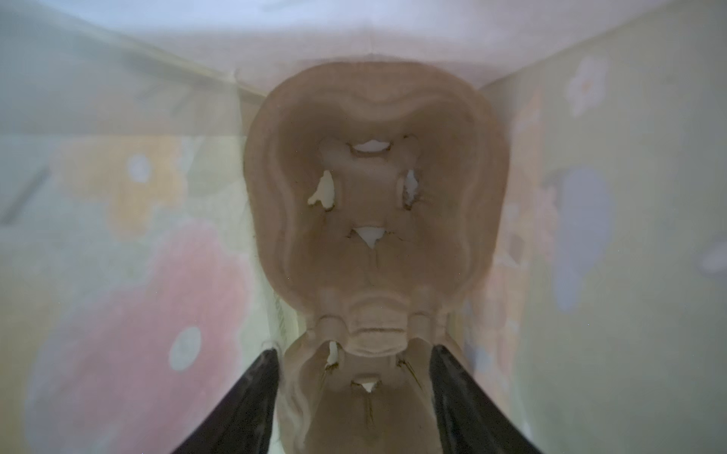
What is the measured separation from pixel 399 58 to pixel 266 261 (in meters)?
0.078

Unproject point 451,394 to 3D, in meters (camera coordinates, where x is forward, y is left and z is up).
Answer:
(0.077, -0.030, -0.051)

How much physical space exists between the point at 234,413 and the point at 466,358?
0.440 feet

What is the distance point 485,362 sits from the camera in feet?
0.493

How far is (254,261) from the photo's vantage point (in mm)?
127

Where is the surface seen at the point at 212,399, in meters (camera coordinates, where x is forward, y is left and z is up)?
(0.113, 0.062, -0.077)

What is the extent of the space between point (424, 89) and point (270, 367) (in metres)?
0.099

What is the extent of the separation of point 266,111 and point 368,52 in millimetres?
39

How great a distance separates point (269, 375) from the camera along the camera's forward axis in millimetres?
85

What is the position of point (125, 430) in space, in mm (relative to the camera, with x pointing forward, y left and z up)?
(90, 80, -72)

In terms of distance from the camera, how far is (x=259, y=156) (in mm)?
77

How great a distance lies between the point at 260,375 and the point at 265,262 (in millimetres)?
33

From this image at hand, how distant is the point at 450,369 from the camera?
0.079 metres

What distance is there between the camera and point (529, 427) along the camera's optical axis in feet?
0.457

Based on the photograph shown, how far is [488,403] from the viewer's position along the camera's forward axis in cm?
6.6

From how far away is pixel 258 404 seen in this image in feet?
0.252

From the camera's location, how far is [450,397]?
0.078m
